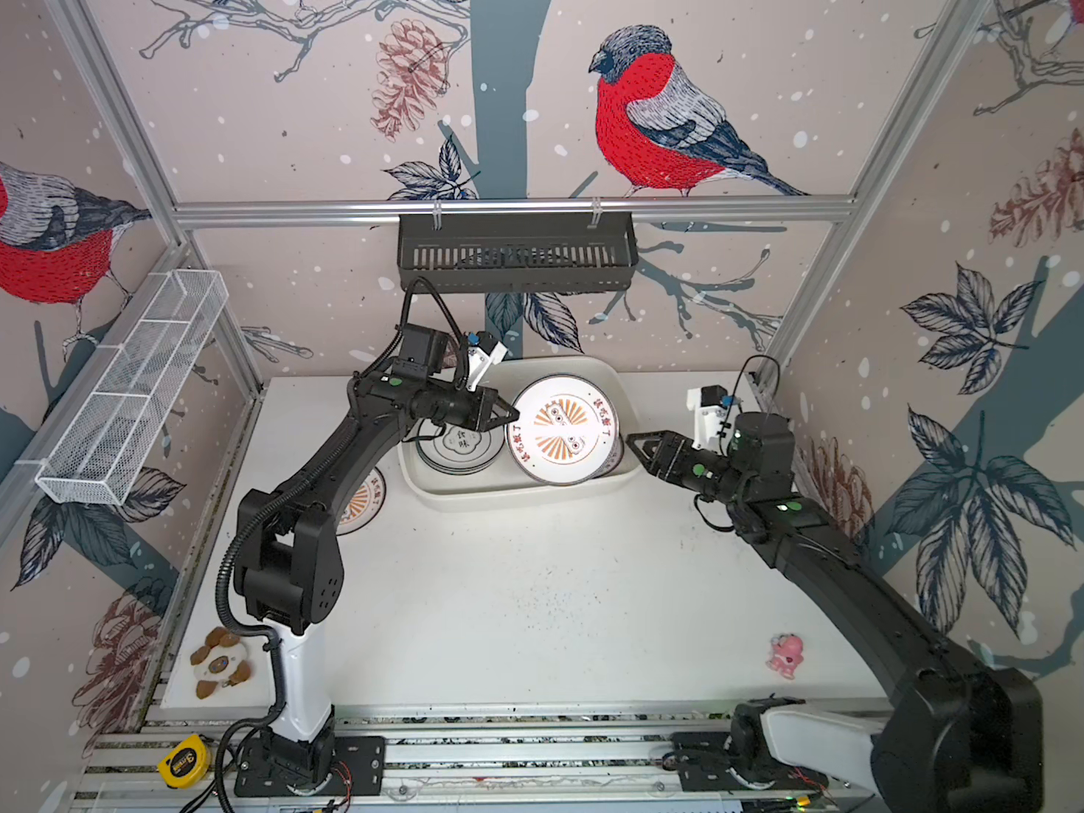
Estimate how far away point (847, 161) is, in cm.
89.6
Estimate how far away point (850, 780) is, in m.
0.515
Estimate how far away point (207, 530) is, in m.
1.056
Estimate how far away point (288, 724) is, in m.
0.624
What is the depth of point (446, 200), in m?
0.964
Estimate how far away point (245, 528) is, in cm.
51.9
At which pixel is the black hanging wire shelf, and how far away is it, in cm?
(481, 252), 108.0 cm
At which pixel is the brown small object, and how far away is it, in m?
(220, 661), 0.816 m
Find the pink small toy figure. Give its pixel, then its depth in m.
(787, 648), 0.833 m
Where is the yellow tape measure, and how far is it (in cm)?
(185, 764), 73.6 cm
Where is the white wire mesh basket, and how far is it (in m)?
(97, 457), 0.716 m
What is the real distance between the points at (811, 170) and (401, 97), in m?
0.689
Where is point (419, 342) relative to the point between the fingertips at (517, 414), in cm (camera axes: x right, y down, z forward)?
-13.9, -9.3, -14.3
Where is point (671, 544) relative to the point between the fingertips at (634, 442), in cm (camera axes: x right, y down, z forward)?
10.9, 18.8, 15.0
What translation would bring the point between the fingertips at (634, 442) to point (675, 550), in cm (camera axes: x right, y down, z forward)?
11.4, 19.9, 14.5
